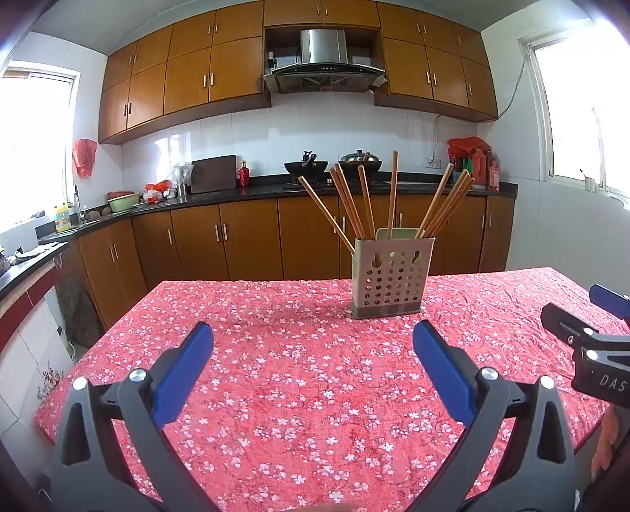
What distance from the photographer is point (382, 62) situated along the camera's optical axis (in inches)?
52.81

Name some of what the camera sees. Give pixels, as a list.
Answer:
- chopsticks (393, 197)

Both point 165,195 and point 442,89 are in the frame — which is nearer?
point 442,89

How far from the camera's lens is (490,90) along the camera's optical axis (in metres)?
1.322

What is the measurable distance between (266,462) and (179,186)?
211.8cm

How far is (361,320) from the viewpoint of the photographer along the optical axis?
0.401 meters

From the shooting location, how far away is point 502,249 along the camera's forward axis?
1599 mm

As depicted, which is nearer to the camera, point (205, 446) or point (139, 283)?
point (205, 446)

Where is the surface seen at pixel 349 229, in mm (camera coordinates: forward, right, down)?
(1511, 220, -176)

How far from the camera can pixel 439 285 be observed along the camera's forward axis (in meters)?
0.496

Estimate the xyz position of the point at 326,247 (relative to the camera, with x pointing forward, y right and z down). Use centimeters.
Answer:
(154.9, 7.7, -6.0)

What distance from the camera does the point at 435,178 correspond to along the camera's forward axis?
194.0cm

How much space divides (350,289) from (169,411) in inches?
18.10

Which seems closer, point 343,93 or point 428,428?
point 428,428

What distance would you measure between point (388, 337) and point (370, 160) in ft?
4.787

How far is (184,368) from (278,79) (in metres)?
1.838

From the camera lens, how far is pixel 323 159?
1883mm

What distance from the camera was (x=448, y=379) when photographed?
2.90 inches
